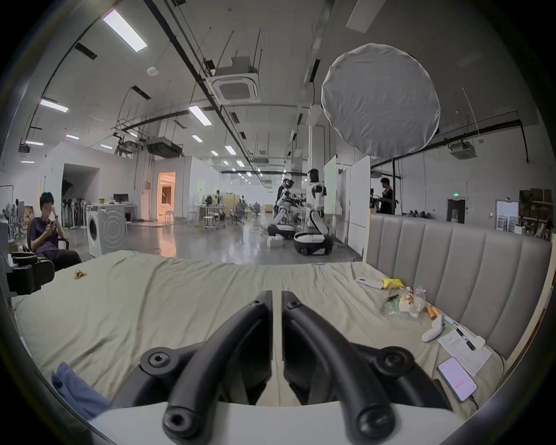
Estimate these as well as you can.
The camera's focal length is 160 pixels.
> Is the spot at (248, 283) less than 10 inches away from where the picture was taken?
No.
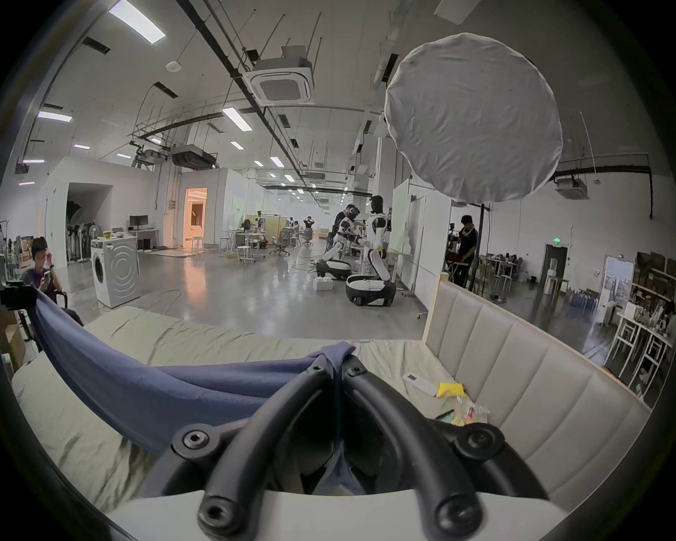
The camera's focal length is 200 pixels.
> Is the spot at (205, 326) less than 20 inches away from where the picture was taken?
No.
